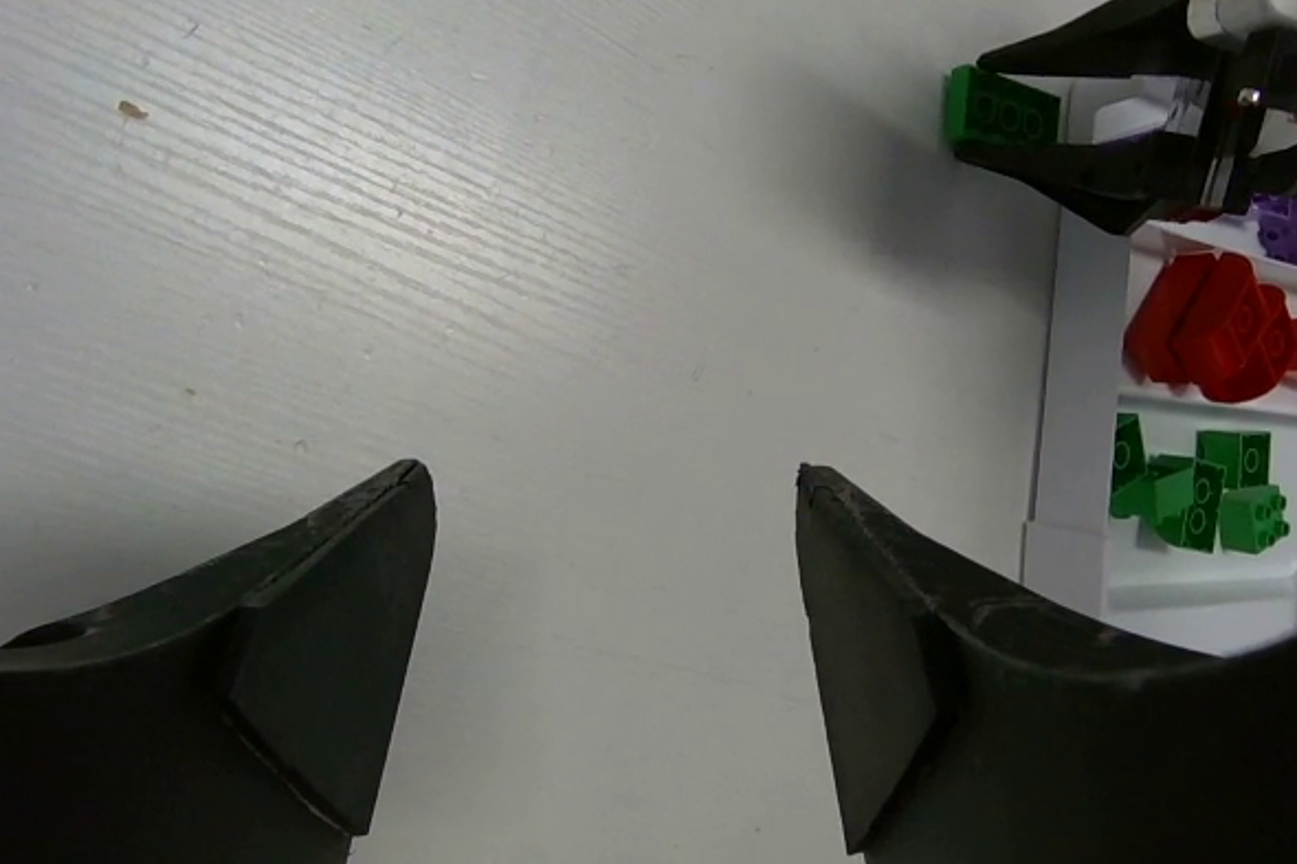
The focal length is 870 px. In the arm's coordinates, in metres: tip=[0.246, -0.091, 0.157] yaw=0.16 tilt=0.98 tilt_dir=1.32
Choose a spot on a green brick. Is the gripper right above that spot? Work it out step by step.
Green brick: pixel (990, 108)
Where the gripper would land: (393, 432)
Gap right in the image ≈ 0.255 m
Gap up in the image ≈ 0.136 m
Image right, in the arm's axes = (cos(yaw), sin(yaw)) = (cos(0.16), sin(0.16)) = (0.987, 0.159)
Image up, in the arm's axes = (-sin(yaw), cos(yaw)) = (-0.159, 0.987)
Move = gap right · image right + gap up · image up = 0.255 · (0.987, 0.159) + 0.136 · (-0.159, 0.987) = (0.230, 0.175) m
Goal = tip + move = (0.246, -0.091) + (0.230, 0.175) = (0.476, 0.084) m
Distance to move = √(0.230² + 0.175²) = 0.289 m
Lined up (within 0.02 m)? 0.289 ≥ 0.02, so no
